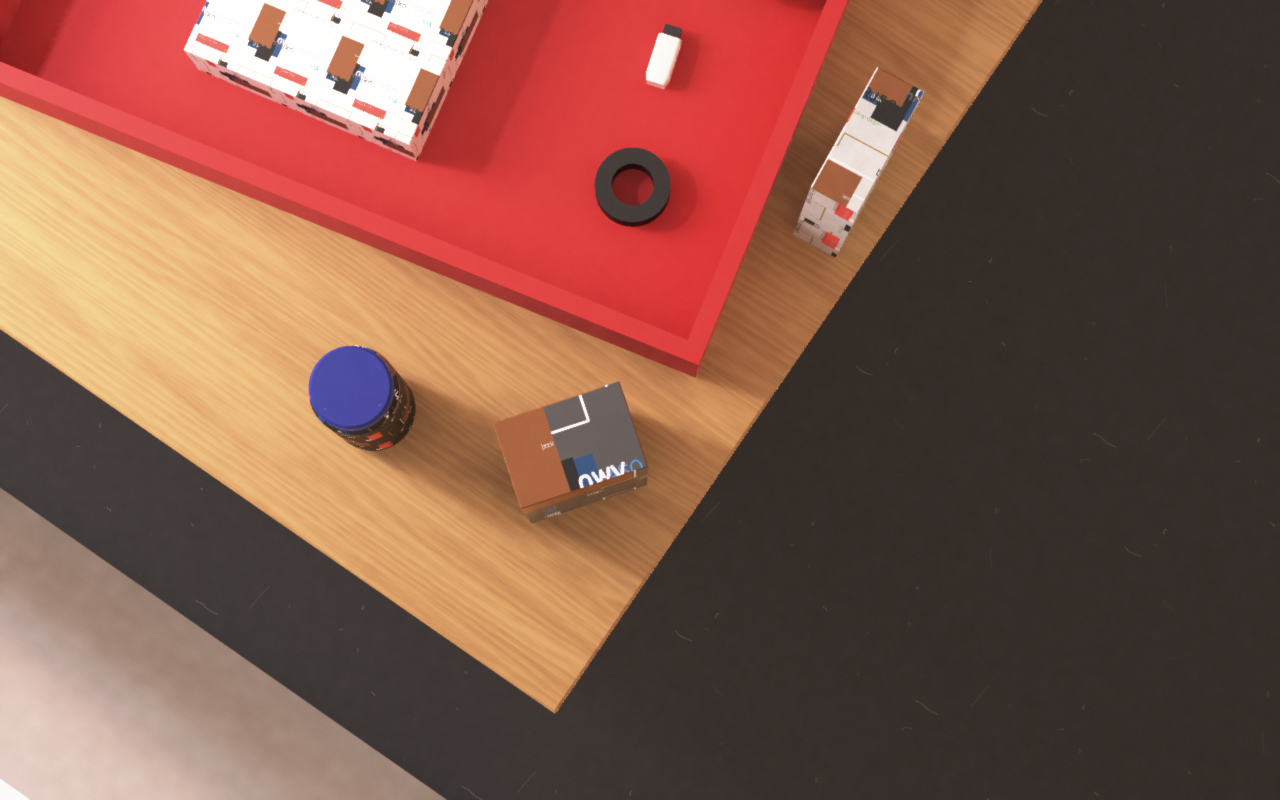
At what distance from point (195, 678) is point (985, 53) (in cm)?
92.2

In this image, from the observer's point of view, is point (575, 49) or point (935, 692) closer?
point (575, 49)

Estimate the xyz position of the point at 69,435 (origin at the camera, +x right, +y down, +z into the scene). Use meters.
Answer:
(-0.638, 0.040, 2.489)

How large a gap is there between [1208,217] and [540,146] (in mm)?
1100

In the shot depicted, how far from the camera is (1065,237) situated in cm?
251.8

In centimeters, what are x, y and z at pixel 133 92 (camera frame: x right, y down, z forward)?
(-38.6, -23.4, 169.3)

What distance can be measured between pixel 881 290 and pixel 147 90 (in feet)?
3.438

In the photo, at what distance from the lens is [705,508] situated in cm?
248.1

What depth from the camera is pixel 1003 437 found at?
2.491m

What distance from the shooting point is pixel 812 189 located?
1.518 metres

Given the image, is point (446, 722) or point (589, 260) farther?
point (446, 722)

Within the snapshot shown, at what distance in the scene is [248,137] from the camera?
169.0cm

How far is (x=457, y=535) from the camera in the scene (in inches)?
65.30

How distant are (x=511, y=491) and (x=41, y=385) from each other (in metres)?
1.015

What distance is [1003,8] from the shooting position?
1.706 meters

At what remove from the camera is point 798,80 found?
1.622 metres
